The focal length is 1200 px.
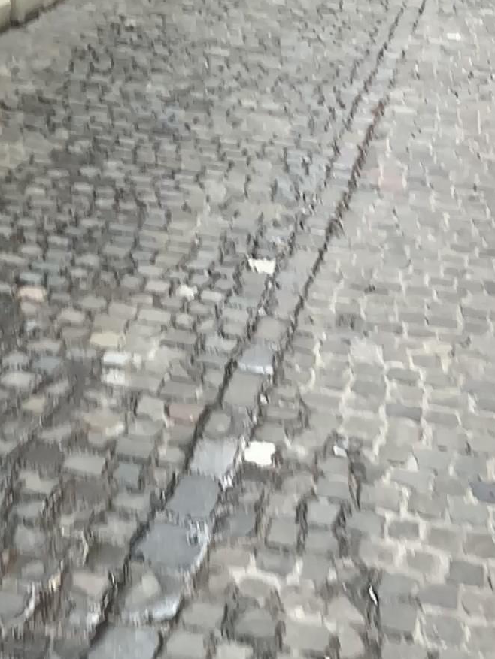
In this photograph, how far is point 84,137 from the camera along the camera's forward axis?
190 inches

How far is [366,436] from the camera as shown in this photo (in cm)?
308

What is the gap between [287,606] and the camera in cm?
247

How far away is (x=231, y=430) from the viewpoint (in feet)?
10.1

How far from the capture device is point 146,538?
2.65 meters

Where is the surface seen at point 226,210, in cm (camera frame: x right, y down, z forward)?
(-8, -43, 439)

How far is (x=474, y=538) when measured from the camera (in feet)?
8.90

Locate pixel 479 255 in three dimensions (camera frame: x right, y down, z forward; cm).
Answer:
(81, -26, 416)

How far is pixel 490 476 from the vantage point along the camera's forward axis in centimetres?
296

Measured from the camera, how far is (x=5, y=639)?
91.6 inches

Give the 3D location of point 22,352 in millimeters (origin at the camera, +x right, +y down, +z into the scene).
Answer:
(-619, 61, 3345)

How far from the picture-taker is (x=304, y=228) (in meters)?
4.33
